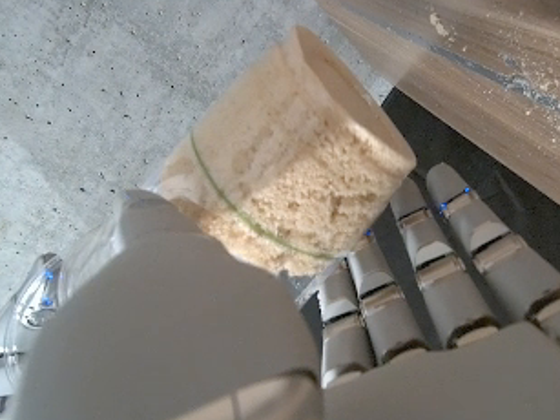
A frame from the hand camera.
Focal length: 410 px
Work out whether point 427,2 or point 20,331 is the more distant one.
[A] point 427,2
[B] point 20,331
[A] point 427,2
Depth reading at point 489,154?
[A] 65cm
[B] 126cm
[A] 65cm
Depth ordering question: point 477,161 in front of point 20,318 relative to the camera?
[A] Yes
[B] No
[B] No
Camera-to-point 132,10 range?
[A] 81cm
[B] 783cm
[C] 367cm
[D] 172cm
[A] 81cm
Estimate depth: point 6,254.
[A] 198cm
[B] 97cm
[B] 97cm
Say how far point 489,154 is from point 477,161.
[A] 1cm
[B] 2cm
[B] 2cm
